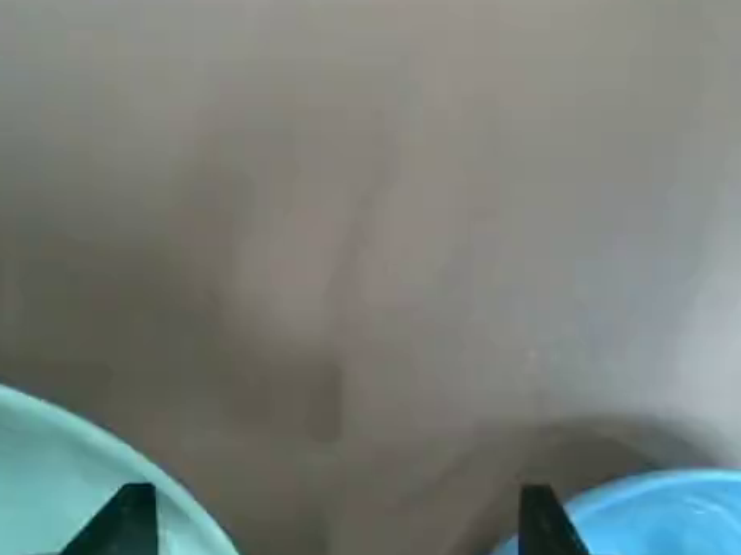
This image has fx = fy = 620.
Give me the fingertip distance to the blue plate at (692,541). I need it in inches. No need to be exact. Answer in JSON.
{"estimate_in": 5}
Which way, and how far, should the hand shift sideways to be centered on the green plate at (8,474) (inches)? No need to be exact. Answer in JSON. Use signs: + is right.
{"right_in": -3}
Up or down, in the image from the gripper's camera, to point the fingers at the green plate at (8,474)? Answer in JSON.
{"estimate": "up"}
